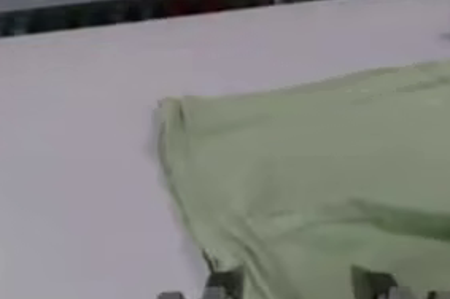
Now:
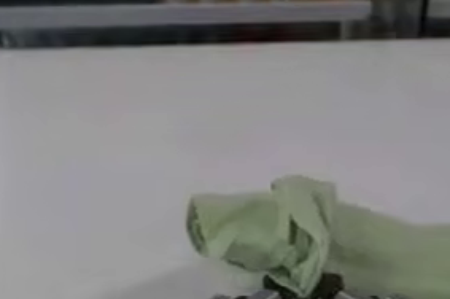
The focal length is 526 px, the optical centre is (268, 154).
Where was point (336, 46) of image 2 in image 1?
[256, 11]
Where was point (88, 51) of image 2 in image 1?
[24, 37]
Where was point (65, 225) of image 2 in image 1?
[23, 193]
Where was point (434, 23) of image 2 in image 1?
out of view
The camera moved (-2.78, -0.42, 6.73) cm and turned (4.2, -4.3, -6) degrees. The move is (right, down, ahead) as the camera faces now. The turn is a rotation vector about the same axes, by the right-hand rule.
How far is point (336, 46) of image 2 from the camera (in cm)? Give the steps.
Match in image 1: (256, 11)
Lens distortion: small
Without the rotation = (256, 11) rotated by (-4.2, 4.3, 6) degrees = (308, 53)
Parallax in x = 308 - 336 = -28 px
Pixels from centre = 308 - 268 = 40 px
Depth = (focal length · move right - pixels from centre · move ahead) / parallax = (526 · (-2.78) - 40 · 6.73) / (-28) = (-1462.28 - 269.2) / (-28) = -1731.48 / (-28) = 61.8 cm
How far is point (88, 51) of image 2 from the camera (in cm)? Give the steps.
Match in image 1: (24, 37)
Lens distortion: small
Without the rotation = (24, 37) rotated by (-4.2, 4.3, 6) degrees = (84, 58)
Parallax in y = 58 - 51 = 7 px, too small to triangulate
Depth ≈ 60.8 cm
